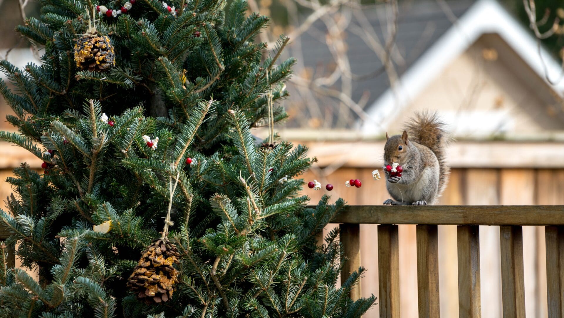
width across the pinecone at (155, 273) ... 0.07 m
further back: the pinecone at (155, 273) or the squirrel at (417, 162) ... the squirrel
the pinecone at (155, 273) actual length ... 0.11 m
